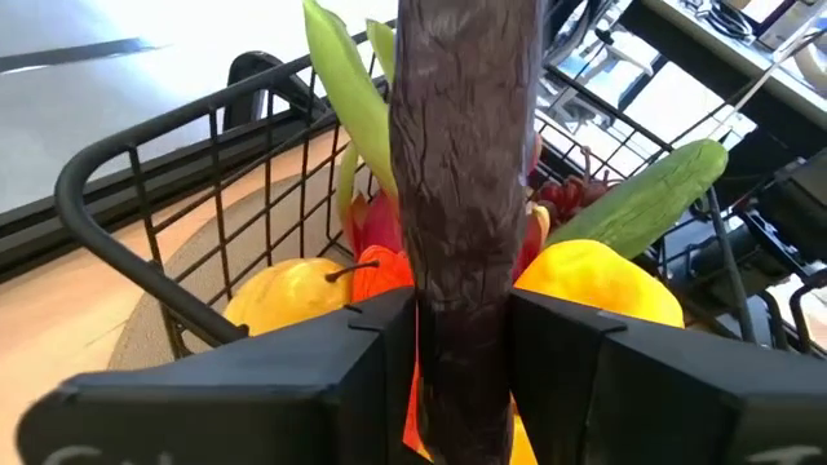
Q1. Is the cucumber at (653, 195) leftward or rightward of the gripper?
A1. right

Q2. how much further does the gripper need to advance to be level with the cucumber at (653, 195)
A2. 15.2 cm

